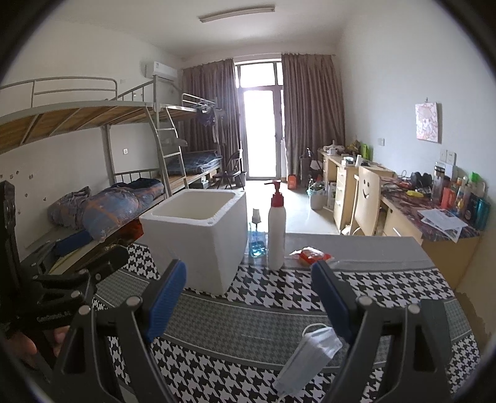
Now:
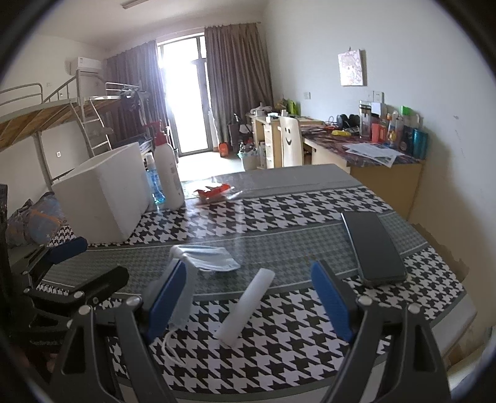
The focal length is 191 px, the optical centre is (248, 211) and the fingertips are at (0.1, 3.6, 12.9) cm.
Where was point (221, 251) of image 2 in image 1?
[331, 332]
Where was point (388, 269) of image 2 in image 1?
[443, 356]
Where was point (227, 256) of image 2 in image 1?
[334, 336]
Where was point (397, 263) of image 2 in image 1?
[448, 349]
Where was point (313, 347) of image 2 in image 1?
out of view
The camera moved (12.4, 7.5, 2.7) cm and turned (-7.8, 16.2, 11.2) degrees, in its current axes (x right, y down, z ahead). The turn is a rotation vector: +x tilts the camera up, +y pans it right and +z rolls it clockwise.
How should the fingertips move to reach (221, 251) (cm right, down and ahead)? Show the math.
In image 1: (331, 332)
Lens distortion: too large to triangulate
Estimated depth ≈ 25.3 cm
Right of the camera ≈ -3.7 cm
Down from the camera ≈ 5.4 cm
From the fingertips = (right, down, depth) - fingertips = (-3.7, 5.4, 25.3) - (0.1, 3.6, 12.9) = (-3.8, 1.8, 12.4) cm
Is that point where the fingertips would close? no
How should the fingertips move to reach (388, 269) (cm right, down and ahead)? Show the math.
In image 1: (443, 356)
Lens distortion: too large to triangulate
Estimated depth ≈ 19.4 cm
Right of the camera ≈ 18.6 cm
Down from the camera ≈ 7.7 cm
From the fingertips = (right, down, depth) - fingertips = (18.6, 7.7, 19.4) - (0.1, 3.6, 12.9) = (18.5, 4.1, 6.5) cm
Is that point where the fingertips would close? no
